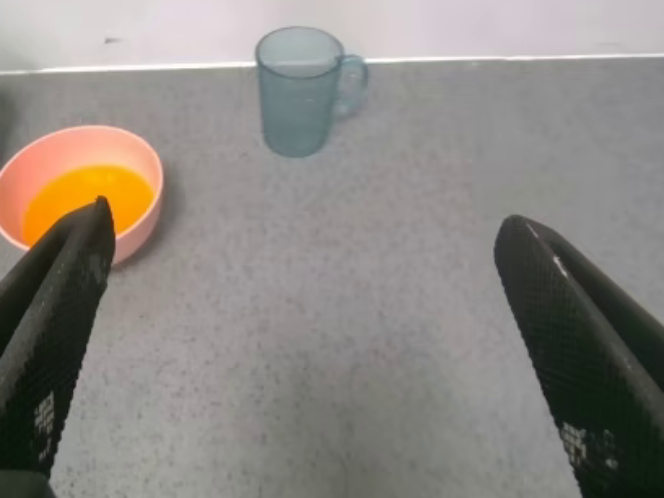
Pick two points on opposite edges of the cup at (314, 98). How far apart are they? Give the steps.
Physical size ≈ 12.1 cm
Opposite edges: (308, 28), (320, 149)
Size in pixels = sqrt((320 - 308)^2 + (149 - 28)^2) = 122 px
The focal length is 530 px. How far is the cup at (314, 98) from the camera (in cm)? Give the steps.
Distance = focal length * physical size / size in pixels = 530 * 12.1 / 122 = 52.6 cm
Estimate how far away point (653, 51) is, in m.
0.668
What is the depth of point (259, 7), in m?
0.614
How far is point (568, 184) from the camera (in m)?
0.545
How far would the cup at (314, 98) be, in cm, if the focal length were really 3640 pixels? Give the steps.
Distance = focal length * physical size / size in pixels = 3640 * 12.1 / 122 = 361.0 cm
